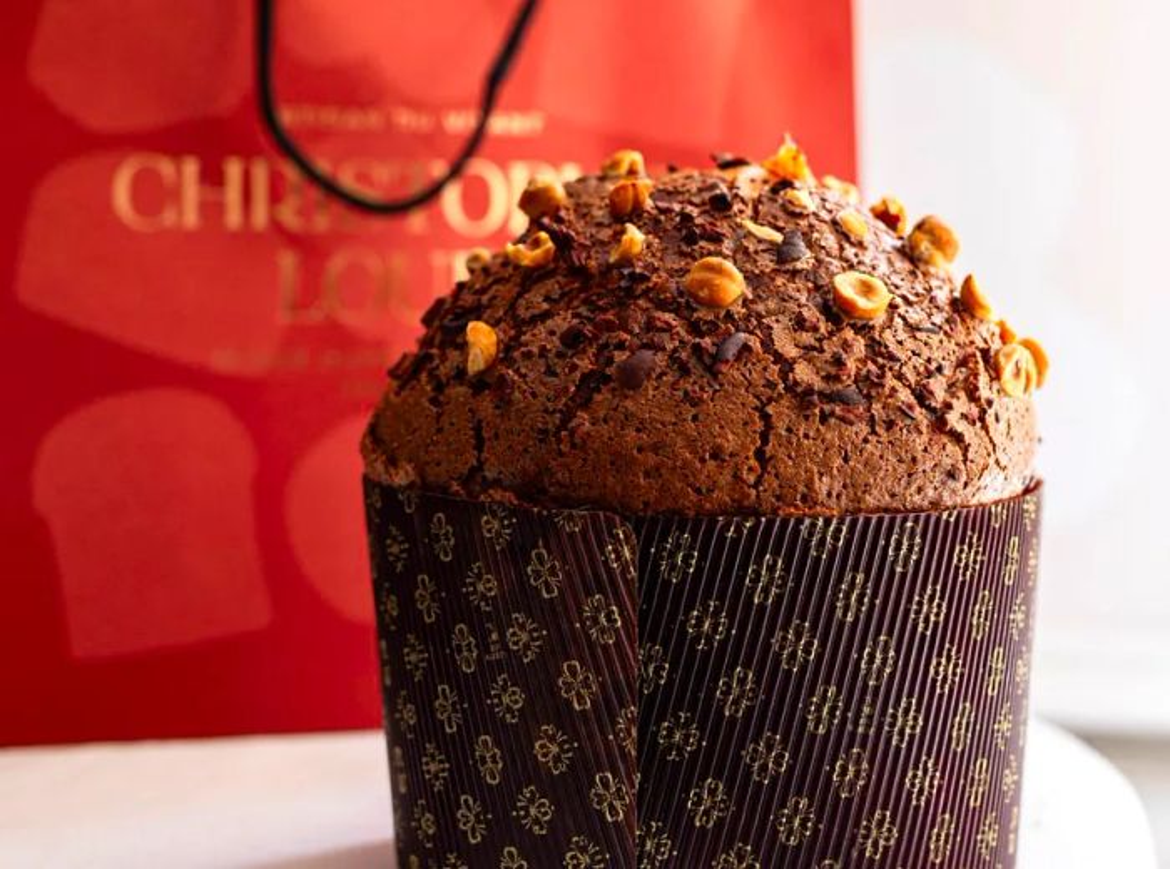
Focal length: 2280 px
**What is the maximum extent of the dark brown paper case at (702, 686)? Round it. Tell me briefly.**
I'd guess 16 cm.

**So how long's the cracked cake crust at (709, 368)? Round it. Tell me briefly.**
I'd put the cracked cake crust at (709, 368) at 16 cm.

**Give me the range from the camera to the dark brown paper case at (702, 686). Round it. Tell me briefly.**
I'd estimate 56 cm.

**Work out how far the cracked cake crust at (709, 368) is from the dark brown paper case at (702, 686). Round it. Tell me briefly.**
I'd say 8 cm.

